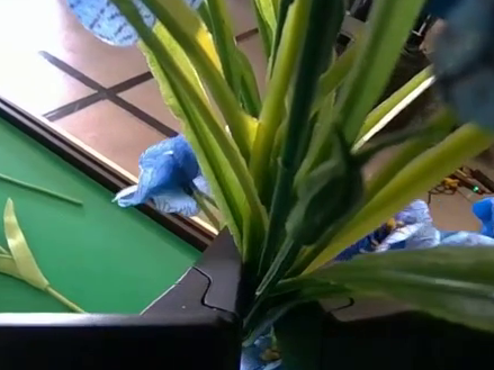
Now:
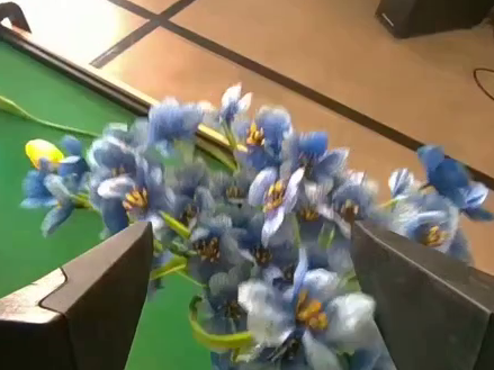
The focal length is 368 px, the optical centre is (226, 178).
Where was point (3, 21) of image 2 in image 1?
out of view
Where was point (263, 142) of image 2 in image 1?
moved
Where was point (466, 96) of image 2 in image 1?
hidden
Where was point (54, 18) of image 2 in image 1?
out of view
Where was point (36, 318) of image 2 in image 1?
on the gripper
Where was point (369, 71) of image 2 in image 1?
hidden
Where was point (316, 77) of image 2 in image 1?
hidden
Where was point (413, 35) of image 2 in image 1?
hidden
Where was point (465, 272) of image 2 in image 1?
on the gripper
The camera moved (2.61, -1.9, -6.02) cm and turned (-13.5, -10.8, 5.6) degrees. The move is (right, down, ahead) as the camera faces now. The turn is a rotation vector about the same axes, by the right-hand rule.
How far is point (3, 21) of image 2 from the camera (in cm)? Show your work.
In image 1: out of view, so can't triangulate
Depth ~ 60.8 cm
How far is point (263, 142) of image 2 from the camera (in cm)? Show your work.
In image 1: it moved, so can't triangulate
Depth ~ 16.3 cm
